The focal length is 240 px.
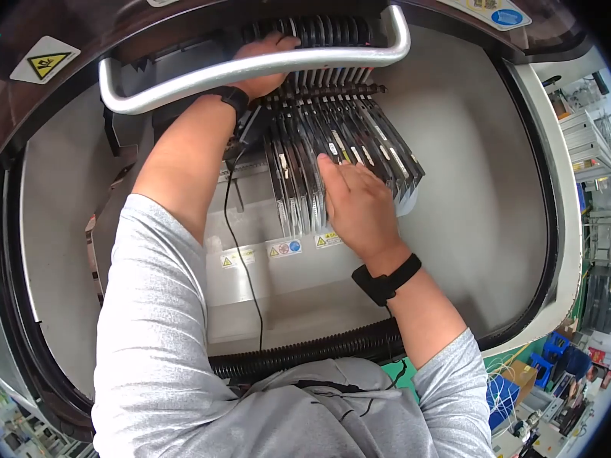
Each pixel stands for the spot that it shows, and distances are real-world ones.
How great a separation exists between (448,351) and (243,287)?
559 millimetres

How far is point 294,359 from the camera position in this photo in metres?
0.438

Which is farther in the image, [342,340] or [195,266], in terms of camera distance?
[342,340]

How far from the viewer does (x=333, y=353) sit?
44.3cm

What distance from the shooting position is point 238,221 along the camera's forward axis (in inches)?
24.83

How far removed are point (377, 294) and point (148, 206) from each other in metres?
0.311

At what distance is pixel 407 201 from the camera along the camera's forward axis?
0.411 metres

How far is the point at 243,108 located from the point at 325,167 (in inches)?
5.50

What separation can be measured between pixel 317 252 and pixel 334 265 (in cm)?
5.6

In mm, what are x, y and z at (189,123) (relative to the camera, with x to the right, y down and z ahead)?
(-125, -118, 218)

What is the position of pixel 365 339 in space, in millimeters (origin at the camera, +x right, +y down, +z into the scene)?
(133, 237, 460)

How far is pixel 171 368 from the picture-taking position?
0.440 ft

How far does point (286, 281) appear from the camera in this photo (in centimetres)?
61.2

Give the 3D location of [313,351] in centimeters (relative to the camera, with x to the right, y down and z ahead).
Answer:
(2.0, 25.8, 44.9)

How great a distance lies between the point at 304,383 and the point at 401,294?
218 millimetres

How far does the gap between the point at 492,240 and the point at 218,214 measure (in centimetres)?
65.3

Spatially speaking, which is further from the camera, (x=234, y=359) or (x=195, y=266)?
(x=234, y=359)

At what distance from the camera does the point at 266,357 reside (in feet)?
1.450

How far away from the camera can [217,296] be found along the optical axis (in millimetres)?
637

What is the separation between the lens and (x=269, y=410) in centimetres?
19.8
